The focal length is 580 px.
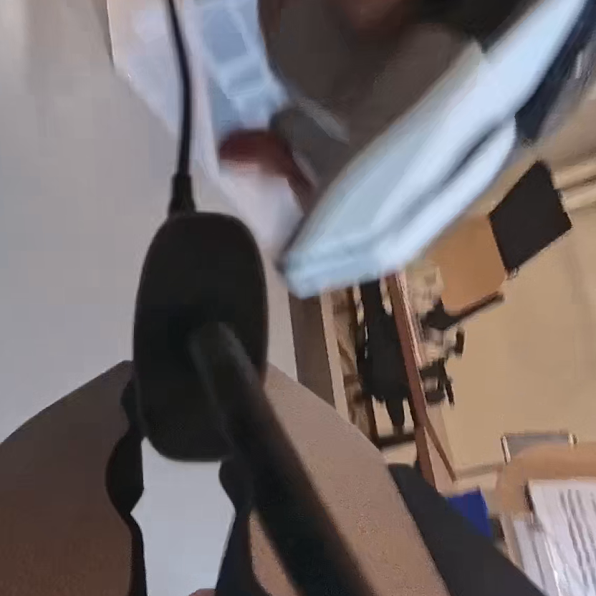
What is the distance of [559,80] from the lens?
0.612ft

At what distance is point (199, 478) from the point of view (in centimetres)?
30.2

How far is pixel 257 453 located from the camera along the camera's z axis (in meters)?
0.064

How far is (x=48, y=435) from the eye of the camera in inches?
3.61

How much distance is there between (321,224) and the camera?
0.132m

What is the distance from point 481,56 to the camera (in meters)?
0.135
